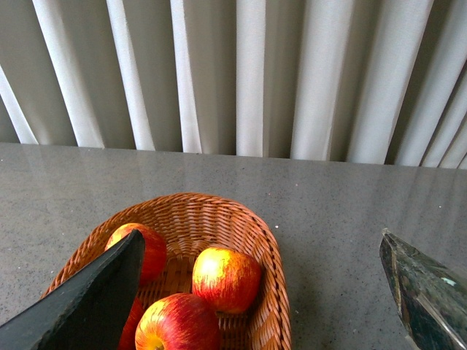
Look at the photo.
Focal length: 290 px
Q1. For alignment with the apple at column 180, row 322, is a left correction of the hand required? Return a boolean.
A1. true

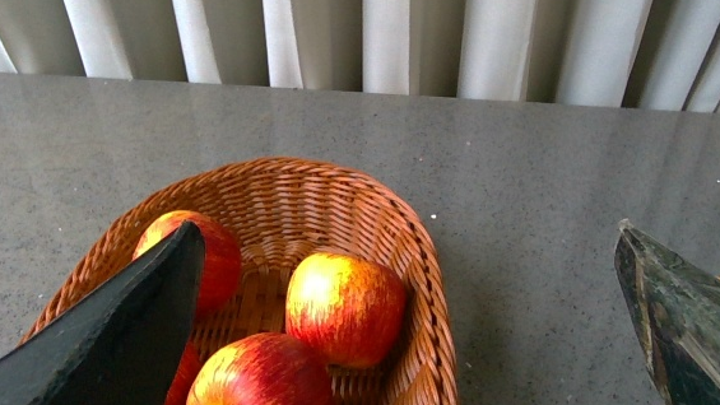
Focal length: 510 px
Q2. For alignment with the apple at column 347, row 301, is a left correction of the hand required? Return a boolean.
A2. true

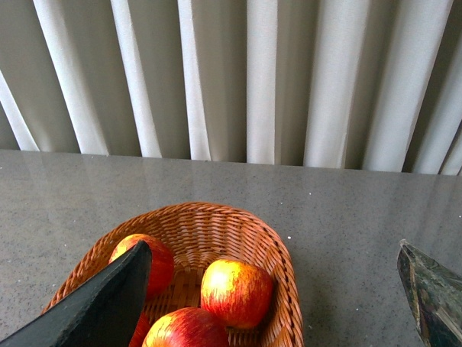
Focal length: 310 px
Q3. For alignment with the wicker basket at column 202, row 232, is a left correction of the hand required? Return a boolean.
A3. true

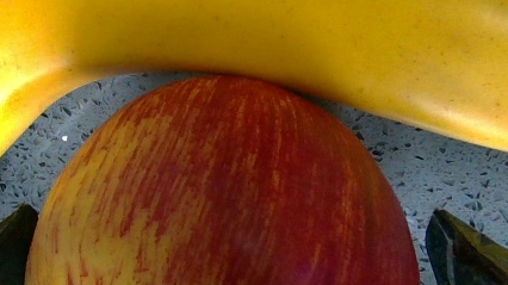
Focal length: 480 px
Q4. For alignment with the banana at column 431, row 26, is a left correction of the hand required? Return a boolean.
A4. false

